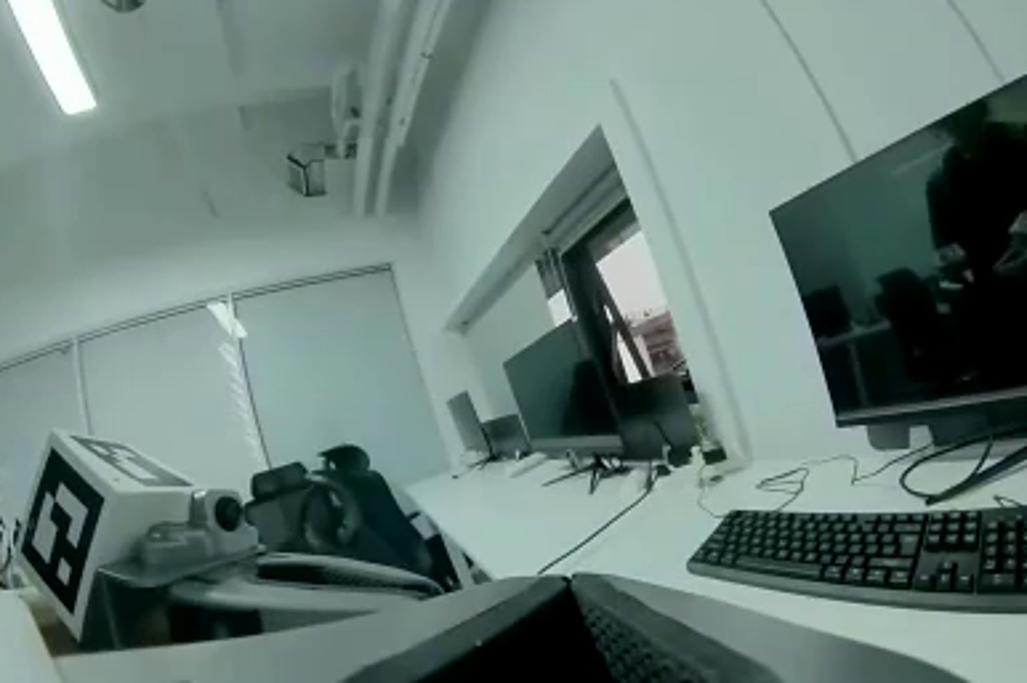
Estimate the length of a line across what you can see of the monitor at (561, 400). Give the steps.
True span: about 37.3 cm
Edges: (536, 341), (584, 454)
Span in the image = sqrt((584 - 536)^2 + (454 - 341)^2) = 123 px
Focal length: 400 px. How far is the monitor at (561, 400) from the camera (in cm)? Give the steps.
Distance from the camera = focal length * true span / span in the image = 400 * 37.3 / 123 = 121.3 cm
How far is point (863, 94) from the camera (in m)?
0.55
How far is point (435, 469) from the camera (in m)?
2.86
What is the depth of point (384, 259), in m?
2.89
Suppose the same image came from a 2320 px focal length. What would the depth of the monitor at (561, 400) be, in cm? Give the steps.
Distance from the camera = focal length * true span / span in the image = 2320 * 37.3 / 123 = 703.5 cm
